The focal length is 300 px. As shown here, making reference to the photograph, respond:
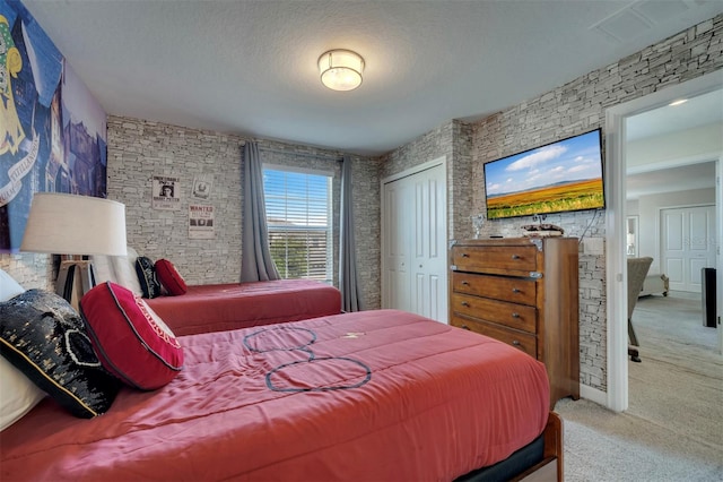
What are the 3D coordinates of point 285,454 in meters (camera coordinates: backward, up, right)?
(-0.77, -0.54, -0.19)

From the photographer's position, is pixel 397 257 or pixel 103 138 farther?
pixel 397 257

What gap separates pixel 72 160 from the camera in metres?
2.29

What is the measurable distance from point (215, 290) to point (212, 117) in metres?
1.80

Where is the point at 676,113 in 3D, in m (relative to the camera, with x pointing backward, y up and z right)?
(-3.15, 1.32, 3.27)

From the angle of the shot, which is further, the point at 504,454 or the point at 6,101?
the point at 6,101

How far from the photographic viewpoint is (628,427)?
1.98 m

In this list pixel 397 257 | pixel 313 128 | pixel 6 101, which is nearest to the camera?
pixel 6 101

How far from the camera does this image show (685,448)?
1752mm

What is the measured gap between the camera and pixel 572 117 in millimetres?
2508

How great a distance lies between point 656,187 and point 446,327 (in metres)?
7.90

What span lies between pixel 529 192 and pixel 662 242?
6.90 metres

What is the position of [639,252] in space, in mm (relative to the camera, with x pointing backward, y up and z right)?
(-7332, -287, 6727)

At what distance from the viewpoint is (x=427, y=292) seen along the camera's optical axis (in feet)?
12.5

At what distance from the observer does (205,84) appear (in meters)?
2.53

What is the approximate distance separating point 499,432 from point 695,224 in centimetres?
864

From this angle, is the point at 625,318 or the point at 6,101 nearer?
the point at 6,101

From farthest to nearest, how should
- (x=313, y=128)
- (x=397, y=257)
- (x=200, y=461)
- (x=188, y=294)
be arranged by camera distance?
1. (x=397, y=257)
2. (x=313, y=128)
3. (x=188, y=294)
4. (x=200, y=461)

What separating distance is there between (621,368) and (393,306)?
269cm

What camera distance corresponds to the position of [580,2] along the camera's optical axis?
1701 millimetres

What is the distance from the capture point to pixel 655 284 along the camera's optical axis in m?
5.94

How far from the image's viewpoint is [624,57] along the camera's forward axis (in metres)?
2.18

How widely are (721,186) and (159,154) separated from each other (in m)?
6.00
